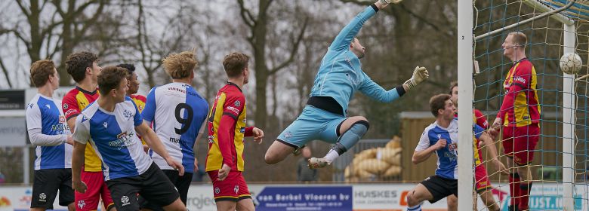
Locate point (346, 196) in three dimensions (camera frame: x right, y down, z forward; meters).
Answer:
(1.03, 1.81, 31.54)

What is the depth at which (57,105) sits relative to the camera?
15984 millimetres

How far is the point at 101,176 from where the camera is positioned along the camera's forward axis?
1372 cm

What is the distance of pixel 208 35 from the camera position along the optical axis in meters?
47.9

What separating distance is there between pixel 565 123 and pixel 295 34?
33707 mm

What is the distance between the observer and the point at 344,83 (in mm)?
15305

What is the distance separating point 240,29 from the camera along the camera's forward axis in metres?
53.3

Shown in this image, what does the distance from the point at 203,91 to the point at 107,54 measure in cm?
1187

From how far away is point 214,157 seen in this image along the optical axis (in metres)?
14.3

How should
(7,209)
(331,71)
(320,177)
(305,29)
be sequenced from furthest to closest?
(305,29) → (320,177) → (7,209) → (331,71)

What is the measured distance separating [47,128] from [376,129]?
30.1 m

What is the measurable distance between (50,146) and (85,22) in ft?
94.4

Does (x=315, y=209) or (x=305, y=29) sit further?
(x=305, y=29)

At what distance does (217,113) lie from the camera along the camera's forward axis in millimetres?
14349

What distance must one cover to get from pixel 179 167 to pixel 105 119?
42.2 inches

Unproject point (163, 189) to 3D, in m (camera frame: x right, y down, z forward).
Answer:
(-1.06, 0.68, 12.75)

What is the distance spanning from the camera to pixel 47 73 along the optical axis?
621 inches

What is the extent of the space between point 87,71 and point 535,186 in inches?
629

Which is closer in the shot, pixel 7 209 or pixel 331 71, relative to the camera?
pixel 331 71

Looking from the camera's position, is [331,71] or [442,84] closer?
[331,71]

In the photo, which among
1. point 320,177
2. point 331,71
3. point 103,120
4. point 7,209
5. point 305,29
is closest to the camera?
point 103,120

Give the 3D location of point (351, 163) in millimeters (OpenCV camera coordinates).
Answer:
(1387, 1405, 38510)

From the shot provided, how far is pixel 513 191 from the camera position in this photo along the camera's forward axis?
1708cm
